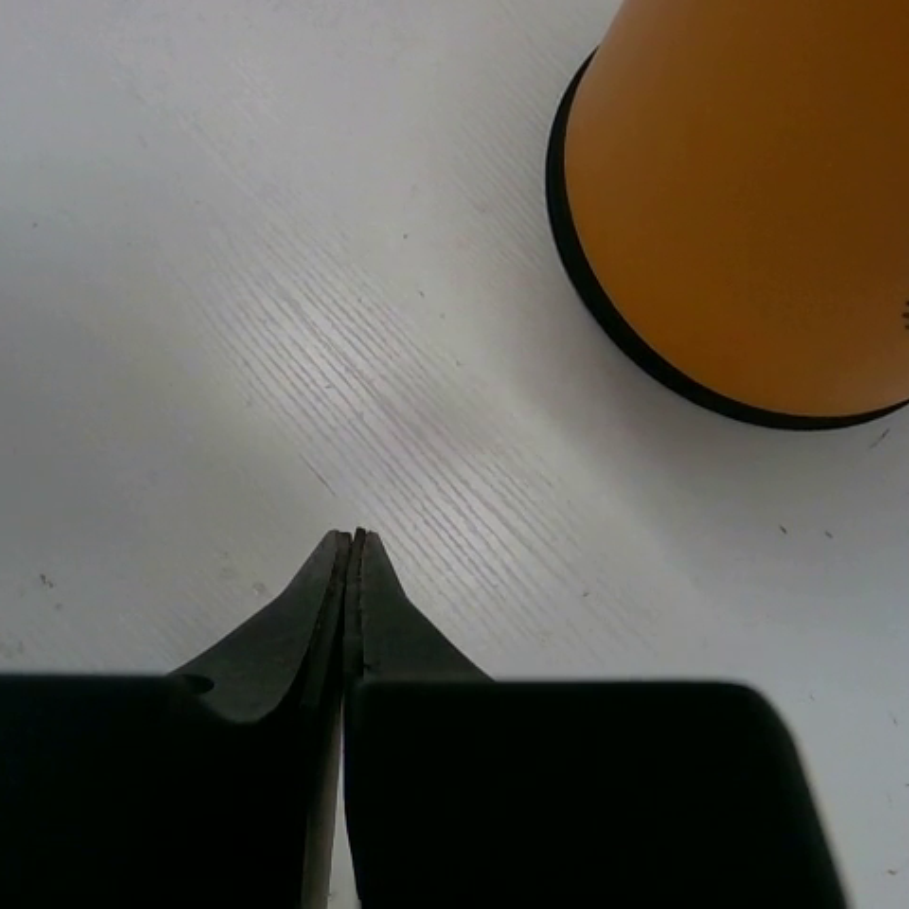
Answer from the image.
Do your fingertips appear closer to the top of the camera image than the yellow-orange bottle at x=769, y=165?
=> No.
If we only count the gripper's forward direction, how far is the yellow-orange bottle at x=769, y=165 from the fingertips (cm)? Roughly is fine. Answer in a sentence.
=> The forward distance from the fingertips along the approach axis to the yellow-orange bottle at x=769, y=165 is 13 cm.
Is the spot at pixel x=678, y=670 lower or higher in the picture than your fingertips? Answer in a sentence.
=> In the picture, the spot at pixel x=678, y=670 appears lower than the fingertips.
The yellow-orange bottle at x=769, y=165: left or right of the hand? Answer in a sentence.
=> To center on the yellow-orange bottle at x=769, y=165, the arm must translate right.
